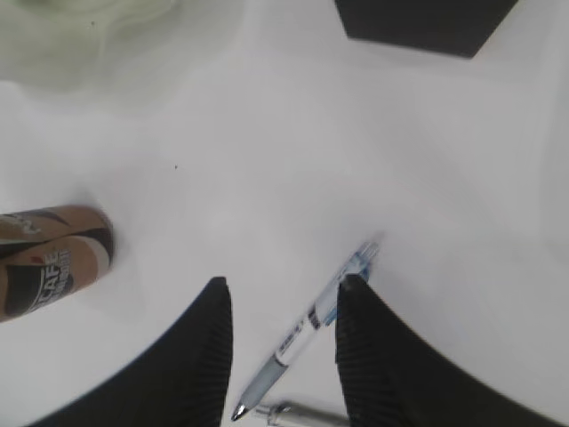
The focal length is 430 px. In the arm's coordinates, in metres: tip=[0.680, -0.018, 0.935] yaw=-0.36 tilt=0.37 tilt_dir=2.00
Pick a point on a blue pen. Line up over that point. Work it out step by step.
Blue pen: pixel (311, 324)
Spot straight below the gripper: (341, 199)
Offset right in the image ≈ -0.014 m
Offset up in the image ≈ -0.073 m
Image right, in the arm's axes = (cos(yaw), sin(yaw)) = (cos(-0.36), sin(-0.36)) = (0.936, -0.352)
Image up, in the arm's axes = (-sin(yaw), cos(yaw)) = (0.352, 0.936)
Move = offset right × image right + offset up × image up = -0.014 × (0.936, -0.352) + (-0.073) × (0.352, 0.936) = (-0.039, -0.063) m
Target = tip + move = (0.680, -0.018) + (-0.039, -0.063) = (0.641, -0.081) m
Distance to move = √((-0.039)² + (-0.063)²) = 0.074 m
Already lined up (within 0.02 m)? 0.074 ≥ 0.02, so no
